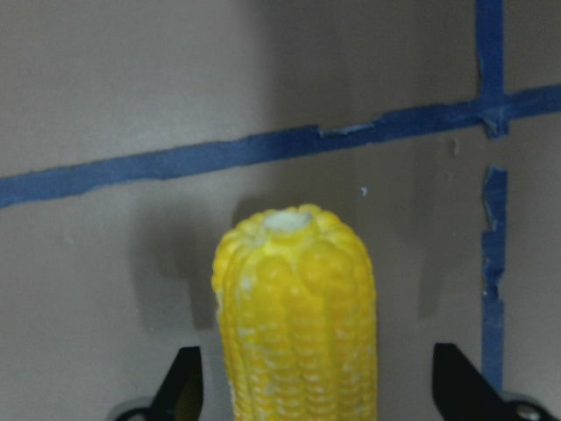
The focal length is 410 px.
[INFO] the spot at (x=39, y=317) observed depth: 0.154m
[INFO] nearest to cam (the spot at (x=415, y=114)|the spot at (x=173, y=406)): the spot at (x=173, y=406)
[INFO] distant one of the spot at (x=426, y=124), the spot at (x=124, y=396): the spot at (x=124, y=396)
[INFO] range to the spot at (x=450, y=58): 0.140m
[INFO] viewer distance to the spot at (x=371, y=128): 0.144m
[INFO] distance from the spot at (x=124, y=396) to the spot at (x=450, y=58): 0.181m
